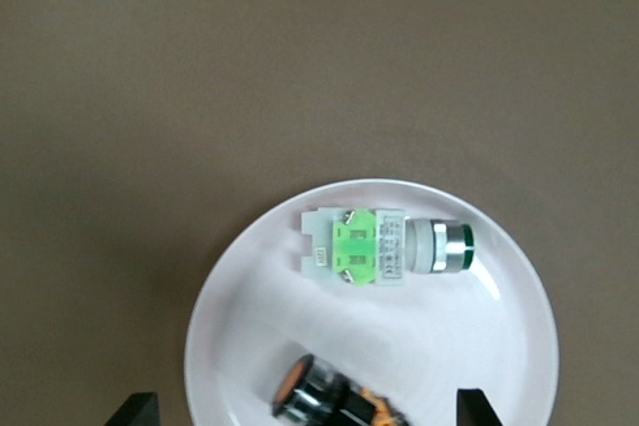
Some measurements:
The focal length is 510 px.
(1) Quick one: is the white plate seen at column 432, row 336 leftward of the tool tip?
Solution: No.
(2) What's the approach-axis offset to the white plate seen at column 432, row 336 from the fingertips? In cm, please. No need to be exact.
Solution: The fingertips would draw even with the white plate seen at column 432, row 336 after a forward move of 10 cm.
